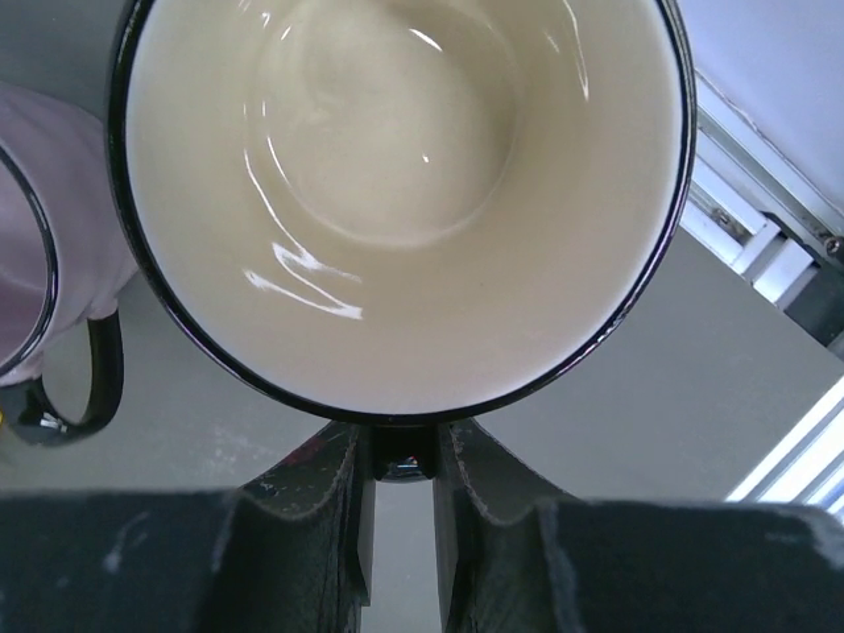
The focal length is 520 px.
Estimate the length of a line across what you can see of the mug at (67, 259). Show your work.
Physical size ≈ 11.8 cm
Edge pixels: (67, 104), (67, 442)
Apparent size = 442 - 104 = 338 px
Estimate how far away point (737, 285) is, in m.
0.26
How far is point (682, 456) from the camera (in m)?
0.30
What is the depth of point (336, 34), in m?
0.11
